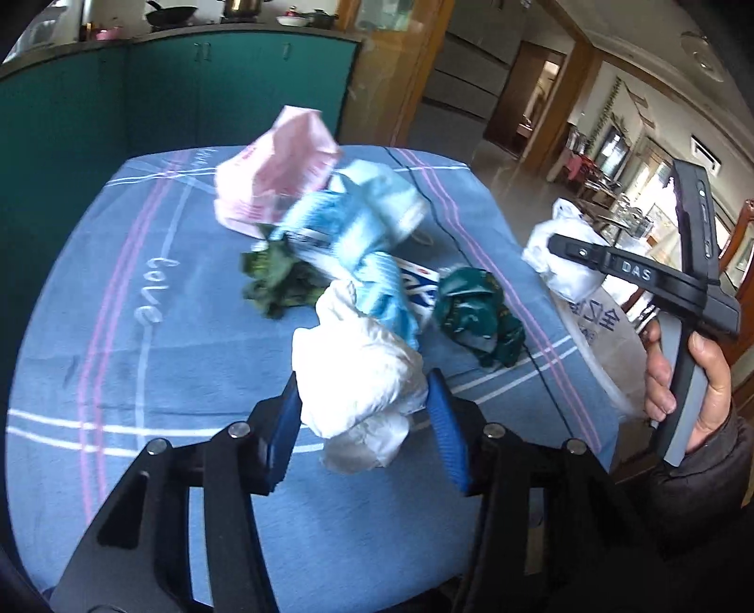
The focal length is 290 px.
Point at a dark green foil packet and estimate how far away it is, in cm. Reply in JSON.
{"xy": [476, 311], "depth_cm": 16.1}
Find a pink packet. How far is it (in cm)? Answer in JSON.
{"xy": [278, 179], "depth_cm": 23.3}
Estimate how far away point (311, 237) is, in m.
0.177
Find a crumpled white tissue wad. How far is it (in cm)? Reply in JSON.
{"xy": [353, 372], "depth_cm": 9.7}
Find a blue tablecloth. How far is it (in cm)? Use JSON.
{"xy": [141, 377], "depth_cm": 13.1}
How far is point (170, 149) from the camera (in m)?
1.191
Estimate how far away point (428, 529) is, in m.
0.117
